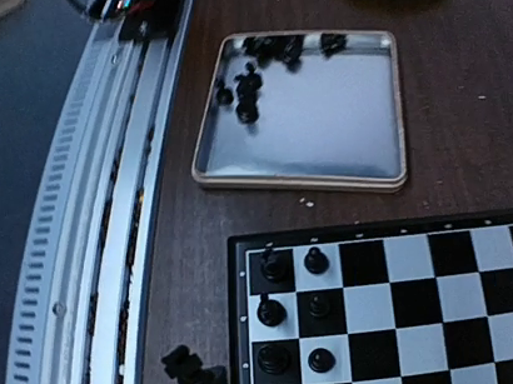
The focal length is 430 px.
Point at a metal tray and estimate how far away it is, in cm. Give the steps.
Position in the image: (328, 130)
Opposite edges: (205, 107), (401, 111)
Span in the image = √((401 − 205)² + (111 − 107)²) = 196 px
Real span ≈ 17.2 cm
Depth = focal length × real span ÷ span in the image = 430 × 17.2 ÷ 196 = 37.7 cm
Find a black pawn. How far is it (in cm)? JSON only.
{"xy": [319, 359], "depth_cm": 25.9}
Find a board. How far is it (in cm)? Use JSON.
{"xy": [444, 380], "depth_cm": 24.9}
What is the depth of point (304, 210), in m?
0.323
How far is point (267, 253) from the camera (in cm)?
29.3
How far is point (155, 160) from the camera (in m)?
0.358
